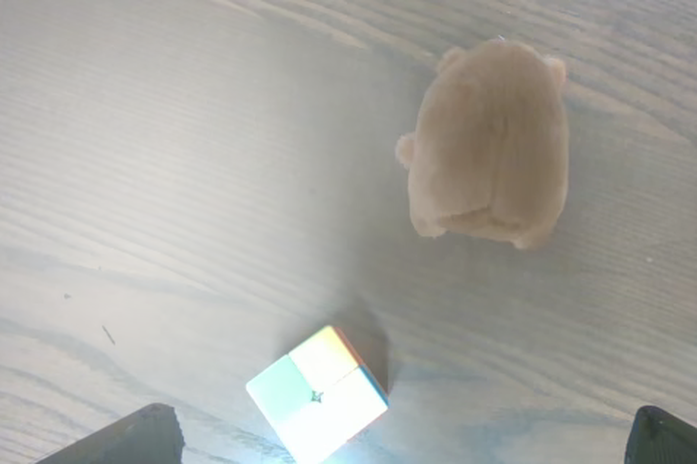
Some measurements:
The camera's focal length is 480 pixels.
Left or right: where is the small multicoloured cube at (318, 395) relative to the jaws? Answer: It's left for the small multicoloured cube at (318, 395).
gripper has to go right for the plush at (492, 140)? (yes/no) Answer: Yes
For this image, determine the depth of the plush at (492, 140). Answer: Depth: 22.2 cm.
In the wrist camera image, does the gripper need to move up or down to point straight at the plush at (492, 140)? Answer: That's a move up.
